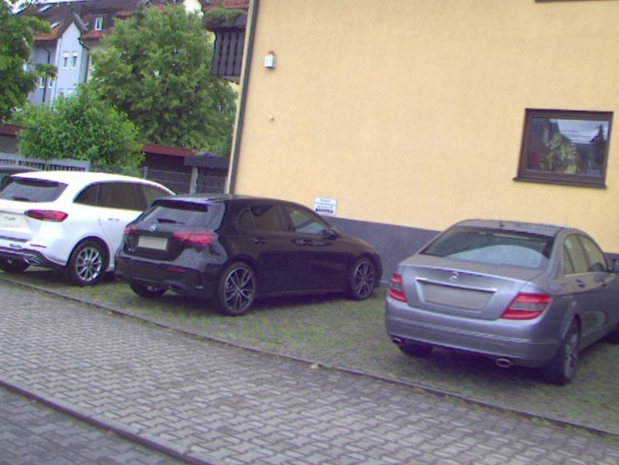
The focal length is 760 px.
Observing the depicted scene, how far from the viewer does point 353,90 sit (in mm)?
14102

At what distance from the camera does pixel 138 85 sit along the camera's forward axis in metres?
37.9

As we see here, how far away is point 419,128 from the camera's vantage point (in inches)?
523

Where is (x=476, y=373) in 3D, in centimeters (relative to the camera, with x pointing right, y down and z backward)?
(164, 133, -738)

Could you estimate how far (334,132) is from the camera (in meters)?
14.3

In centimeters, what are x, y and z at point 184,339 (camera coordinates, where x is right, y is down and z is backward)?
(-132, 110, -821)

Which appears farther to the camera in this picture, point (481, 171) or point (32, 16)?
point (32, 16)

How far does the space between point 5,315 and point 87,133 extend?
1101 centimetres

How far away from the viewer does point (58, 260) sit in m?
10.6

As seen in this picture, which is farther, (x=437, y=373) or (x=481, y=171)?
(x=481, y=171)

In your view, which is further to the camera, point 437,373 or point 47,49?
point 47,49

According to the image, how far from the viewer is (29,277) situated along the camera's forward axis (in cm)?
1172

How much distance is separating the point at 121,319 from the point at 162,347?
5.17ft

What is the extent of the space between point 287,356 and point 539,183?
6.13 metres

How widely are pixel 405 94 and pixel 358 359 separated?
688cm

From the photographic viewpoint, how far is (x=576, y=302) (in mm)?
7082

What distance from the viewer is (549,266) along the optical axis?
23.1 feet

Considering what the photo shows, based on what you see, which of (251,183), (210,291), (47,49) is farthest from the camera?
(47,49)

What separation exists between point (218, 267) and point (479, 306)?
11.8ft

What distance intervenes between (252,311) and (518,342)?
14.3 feet

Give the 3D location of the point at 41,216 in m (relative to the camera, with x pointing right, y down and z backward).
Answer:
(-3.64, -0.21, -10.63)

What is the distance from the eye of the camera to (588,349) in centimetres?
856

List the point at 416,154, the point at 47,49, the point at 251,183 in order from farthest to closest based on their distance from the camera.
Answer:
the point at 47,49
the point at 251,183
the point at 416,154
